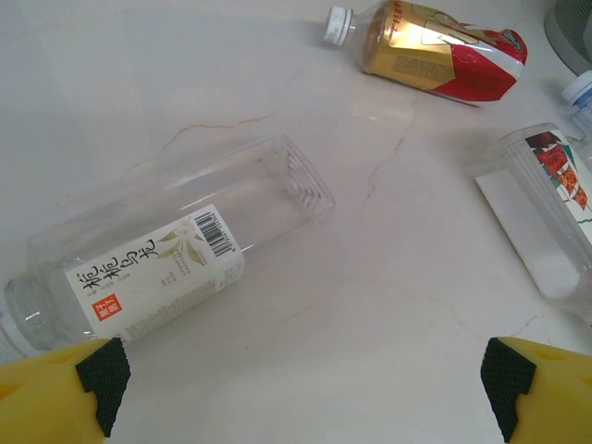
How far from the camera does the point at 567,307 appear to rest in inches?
11.20

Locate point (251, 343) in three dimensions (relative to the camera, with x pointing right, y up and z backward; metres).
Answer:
(-0.028, -0.076, -0.225)

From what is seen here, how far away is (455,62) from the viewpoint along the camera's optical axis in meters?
0.324

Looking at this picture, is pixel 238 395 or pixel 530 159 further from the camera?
pixel 530 159

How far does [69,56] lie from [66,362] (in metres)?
0.305

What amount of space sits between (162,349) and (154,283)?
0.053 m

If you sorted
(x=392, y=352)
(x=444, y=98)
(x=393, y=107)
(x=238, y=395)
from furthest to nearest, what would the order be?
(x=444, y=98) → (x=393, y=107) → (x=392, y=352) → (x=238, y=395)

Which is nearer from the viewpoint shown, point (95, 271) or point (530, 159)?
point (95, 271)

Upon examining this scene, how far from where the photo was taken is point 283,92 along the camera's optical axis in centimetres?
32.8

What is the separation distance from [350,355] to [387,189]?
13.9 centimetres

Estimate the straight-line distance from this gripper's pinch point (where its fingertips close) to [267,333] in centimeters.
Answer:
14.2

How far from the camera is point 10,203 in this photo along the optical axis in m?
0.232

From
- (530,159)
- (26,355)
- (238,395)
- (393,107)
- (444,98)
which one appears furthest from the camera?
(444,98)

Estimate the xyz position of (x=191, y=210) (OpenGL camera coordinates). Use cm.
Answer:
(-7.4, 0.8, -25.7)

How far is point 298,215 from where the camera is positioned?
27.3cm

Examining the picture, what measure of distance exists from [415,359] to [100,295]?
196mm

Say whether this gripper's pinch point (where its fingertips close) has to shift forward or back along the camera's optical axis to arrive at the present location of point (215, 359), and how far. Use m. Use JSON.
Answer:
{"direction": "forward", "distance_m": 0.123}

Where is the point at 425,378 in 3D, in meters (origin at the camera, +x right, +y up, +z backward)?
(0.085, -0.103, -0.237)

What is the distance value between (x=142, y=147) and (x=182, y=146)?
29mm

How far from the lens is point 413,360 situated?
24.1 centimetres

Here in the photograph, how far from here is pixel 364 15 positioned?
33.2 centimetres

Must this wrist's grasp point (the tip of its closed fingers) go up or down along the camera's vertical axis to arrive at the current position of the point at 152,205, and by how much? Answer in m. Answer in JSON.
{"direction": "up", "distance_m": 0.046}

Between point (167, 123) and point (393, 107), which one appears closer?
point (167, 123)

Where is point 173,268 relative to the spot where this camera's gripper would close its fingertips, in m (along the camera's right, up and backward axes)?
(-0.065, 0.010, -0.094)

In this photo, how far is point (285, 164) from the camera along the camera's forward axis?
0.292 meters

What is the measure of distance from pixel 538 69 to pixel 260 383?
0.475 meters

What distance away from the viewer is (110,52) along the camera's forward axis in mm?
306
